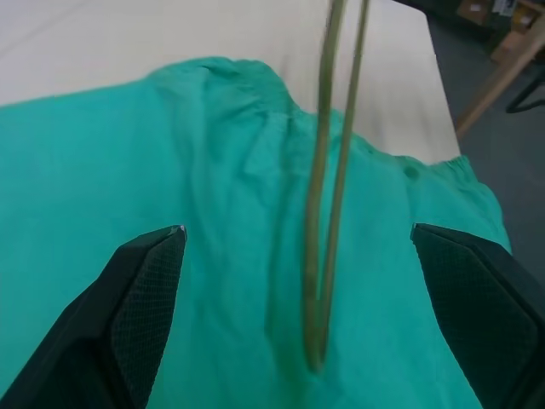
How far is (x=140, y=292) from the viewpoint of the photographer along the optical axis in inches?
2.75

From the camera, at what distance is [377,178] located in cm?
20.9

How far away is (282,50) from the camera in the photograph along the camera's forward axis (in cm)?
35.7

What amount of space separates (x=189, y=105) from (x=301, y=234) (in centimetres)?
11.2

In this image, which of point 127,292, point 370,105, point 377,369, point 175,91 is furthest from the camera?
point 370,105

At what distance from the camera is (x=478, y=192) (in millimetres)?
256

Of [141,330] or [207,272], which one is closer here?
[141,330]

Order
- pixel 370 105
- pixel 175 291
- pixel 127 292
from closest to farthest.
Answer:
pixel 127 292, pixel 175 291, pixel 370 105

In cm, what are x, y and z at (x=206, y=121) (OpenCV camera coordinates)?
(-4.3, -5.5, 21.8)

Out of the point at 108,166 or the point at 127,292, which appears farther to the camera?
the point at 108,166

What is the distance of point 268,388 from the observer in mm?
140

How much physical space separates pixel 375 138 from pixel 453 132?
0.357ft

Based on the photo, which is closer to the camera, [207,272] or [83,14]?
[207,272]

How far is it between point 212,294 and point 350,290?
6.8 centimetres

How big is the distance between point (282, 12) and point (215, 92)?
24.5cm

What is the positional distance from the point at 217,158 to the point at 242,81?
7.7 centimetres

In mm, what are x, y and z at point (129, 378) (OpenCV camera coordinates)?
(-27, 33, 64)

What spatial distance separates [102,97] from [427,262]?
0.223 meters

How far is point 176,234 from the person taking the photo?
9.8 centimetres

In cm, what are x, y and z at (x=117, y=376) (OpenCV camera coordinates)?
(-2.8, 3.1, 6.1)

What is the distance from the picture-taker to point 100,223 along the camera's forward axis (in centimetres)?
17.2

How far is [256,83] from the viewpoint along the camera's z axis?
254mm

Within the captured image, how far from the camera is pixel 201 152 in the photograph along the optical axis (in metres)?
0.205
